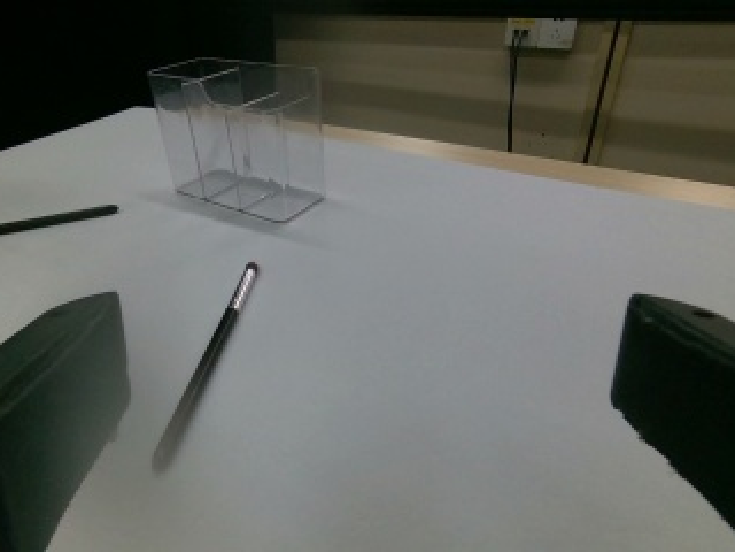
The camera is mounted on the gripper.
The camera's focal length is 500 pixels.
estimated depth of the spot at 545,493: 190mm
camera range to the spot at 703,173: 1381mm
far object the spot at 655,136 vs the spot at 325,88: The spot at 325,88
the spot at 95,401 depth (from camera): 74mm
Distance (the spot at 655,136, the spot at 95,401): 1582mm
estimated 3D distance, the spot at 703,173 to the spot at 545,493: 1482mm
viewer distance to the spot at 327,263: 325mm
